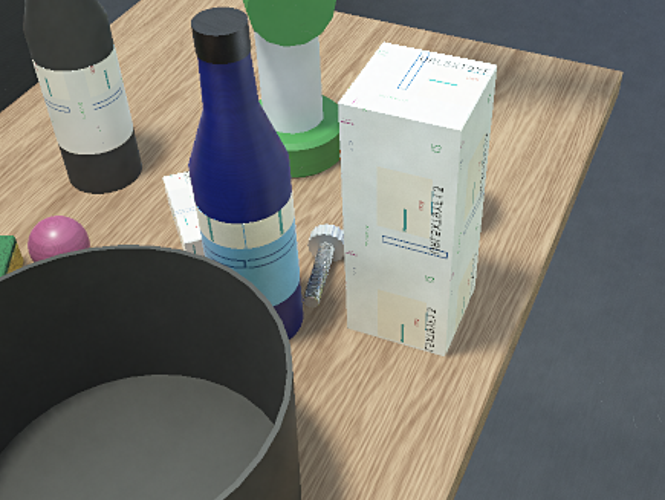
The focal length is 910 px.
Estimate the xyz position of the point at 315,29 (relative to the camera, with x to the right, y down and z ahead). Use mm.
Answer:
(-12, -161, 670)

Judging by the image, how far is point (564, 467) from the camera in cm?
161.5

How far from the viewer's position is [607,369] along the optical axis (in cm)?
177.4

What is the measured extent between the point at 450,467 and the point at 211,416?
0.153m

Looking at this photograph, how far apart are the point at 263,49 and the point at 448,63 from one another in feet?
0.695

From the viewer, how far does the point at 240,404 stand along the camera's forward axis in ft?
1.910

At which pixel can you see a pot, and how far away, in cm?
[103, 444], 56.5 cm

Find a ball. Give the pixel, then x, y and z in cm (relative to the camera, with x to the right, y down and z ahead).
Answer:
(57,237), at (-19.4, -0.9, 65.3)

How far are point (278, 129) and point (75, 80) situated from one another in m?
0.160

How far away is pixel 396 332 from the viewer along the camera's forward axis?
24.08 inches

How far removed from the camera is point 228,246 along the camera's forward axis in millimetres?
556

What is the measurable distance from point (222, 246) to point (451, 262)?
0.140m

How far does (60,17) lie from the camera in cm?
64.8

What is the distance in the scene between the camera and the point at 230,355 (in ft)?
1.856

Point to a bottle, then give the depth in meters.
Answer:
(74, 55), 0.663 meters

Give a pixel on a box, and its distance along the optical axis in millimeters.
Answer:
(413,191), 523 millimeters

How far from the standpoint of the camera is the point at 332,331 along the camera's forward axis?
63.0cm

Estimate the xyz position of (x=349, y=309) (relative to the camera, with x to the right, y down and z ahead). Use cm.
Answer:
(1.1, 4.0, 61.6)
